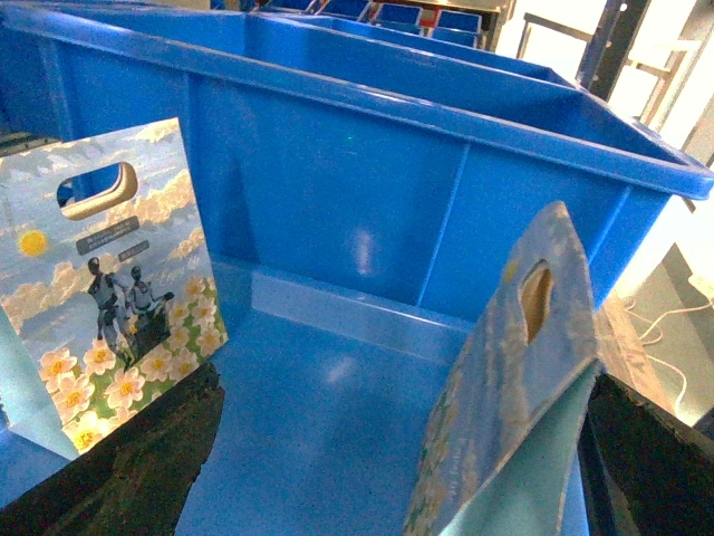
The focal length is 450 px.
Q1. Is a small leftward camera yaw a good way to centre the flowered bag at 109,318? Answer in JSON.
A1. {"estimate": "yes"}

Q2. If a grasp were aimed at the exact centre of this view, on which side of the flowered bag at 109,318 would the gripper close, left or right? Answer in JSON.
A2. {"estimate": "right"}

